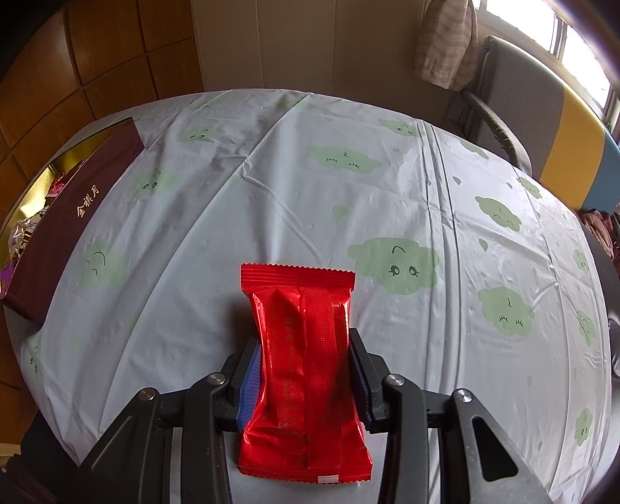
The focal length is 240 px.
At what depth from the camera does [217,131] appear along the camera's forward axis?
0.794 ft

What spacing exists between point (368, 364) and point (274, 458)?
61mm

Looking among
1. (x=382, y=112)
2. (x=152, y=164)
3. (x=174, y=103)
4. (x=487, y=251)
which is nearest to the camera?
(x=487, y=251)

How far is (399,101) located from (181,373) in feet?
4.270

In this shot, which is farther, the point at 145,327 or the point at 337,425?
the point at 145,327

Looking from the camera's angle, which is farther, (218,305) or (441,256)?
(441,256)

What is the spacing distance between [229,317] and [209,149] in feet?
0.628

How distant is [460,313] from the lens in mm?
134

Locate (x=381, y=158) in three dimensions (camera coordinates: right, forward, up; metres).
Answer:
(0.079, 0.214, 0.114)

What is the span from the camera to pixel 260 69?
0.931 m

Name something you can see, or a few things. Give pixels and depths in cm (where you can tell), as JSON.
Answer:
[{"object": "box", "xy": [70, 217]}, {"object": "red snack packet", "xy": [306, 357], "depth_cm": 10.3}]

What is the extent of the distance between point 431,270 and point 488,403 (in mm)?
103

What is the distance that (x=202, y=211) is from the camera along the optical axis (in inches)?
6.69

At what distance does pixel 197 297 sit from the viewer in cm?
13.3

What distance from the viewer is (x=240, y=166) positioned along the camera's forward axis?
19.9cm

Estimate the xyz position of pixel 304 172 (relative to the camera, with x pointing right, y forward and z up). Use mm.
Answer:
(0, 194, 85)

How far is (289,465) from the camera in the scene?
8.0cm

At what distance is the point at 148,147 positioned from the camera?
0.237 m
